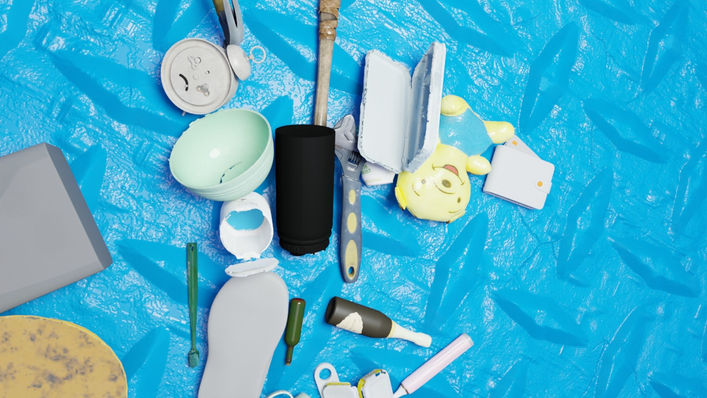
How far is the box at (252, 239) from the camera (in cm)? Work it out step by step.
Edge pixels: (241, 198), (253, 274)
Actual span ≈ 11.0 cm
Span in pixels = √((253 − 241)² + (274 − 198)²) = 77 px
Focal length ≈ 510 px
Depth = focal length × actual span / span in pixels = 510 × 11.0 / 77 = 72.9 cm
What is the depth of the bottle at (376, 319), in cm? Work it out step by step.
Edge pixels: (326, 308), (431, 343)
Actual span ≈ 18.1 cm
Span in pixels = √((431 − 326)² + (343 − 308)²) = 111 px
Depth = focal length × actual span / span in pixels = 510 × 18.1 / 111 = 83.2 cm
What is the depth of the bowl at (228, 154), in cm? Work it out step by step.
Edge pixels: (169, 156), (273, 156)
Actual span ≈ 15.1 cm
Span in pixels = 273 − 169 = 104 px
Depth = focal length × actual span / span in pixels = 510 × 15.1 / 104 = 74.0 cm
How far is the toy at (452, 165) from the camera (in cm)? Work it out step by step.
Edge pixels: (477, 114), (417, 218)
Actual span ≈ 19.8 cm
Span in pixels = √((477 − 417)² + (218 − 114)²) = 120 px
Depth = focal length × actual span / span in pixels = 510 × 19.8 / 120 = 84.2 cm
